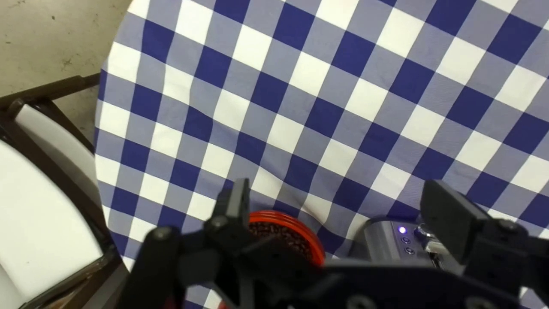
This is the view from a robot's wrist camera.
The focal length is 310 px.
The distance between the camera and the spot at [421, 89] comes out to 39.6 centimetres.
The real-world distance between the lit bluish light @ [402, 230] and the spot at [40, 285] is approximately 99.5 centimetres.
In camera coordinates, the lit bluish light @ [402, 230] has a depth of 42.2 centimetres.
From the viewpoint of this photo, the spot at [40, 285] is 89.1 centimetres away.
The spot at [151, 269] is at a depth of 9.1 centimetres.
Relative to the camera, the spot at [100, 128] sits at a depth of 48.0 centimetres.
Seen from the camera, the spot at [13, 211] lies at a depth of 80.5 centimetres.
The range from the camera to the spot at [154, 119] is 45.9 centimetres.
